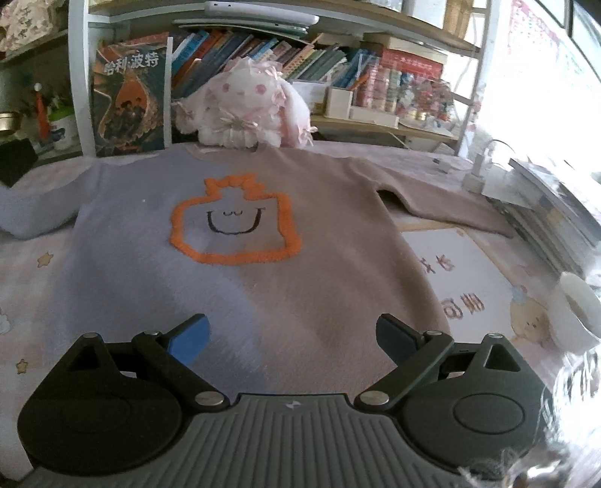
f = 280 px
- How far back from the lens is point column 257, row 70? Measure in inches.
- around 16.1 in
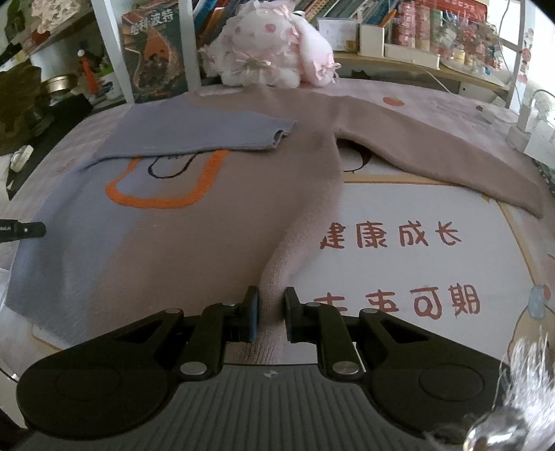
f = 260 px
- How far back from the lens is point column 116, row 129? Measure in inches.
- around 14.7 in
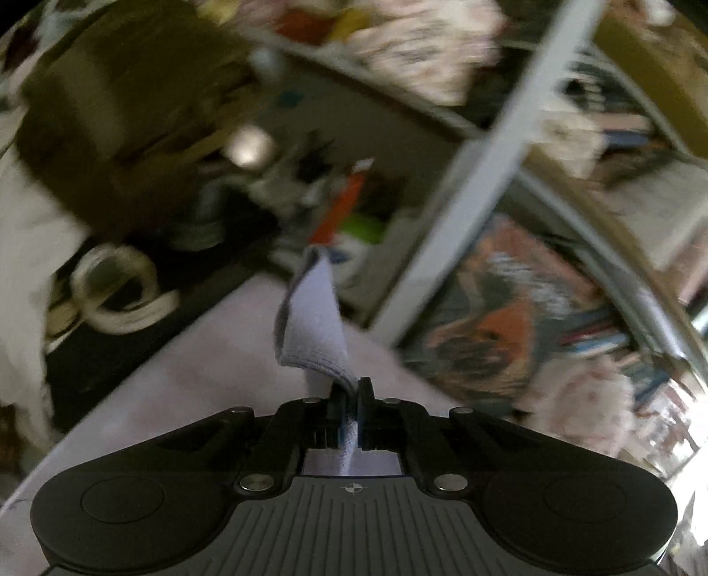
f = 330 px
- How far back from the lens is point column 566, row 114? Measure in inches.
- around 12.4 in
